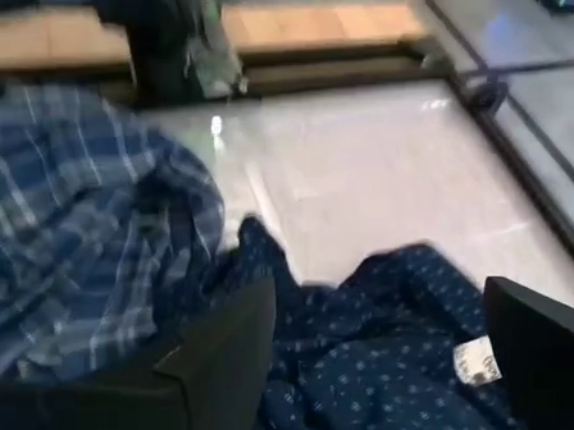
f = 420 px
the navy cloth located at (367, 398) along-axis offset from the gripper tips (cm)	14
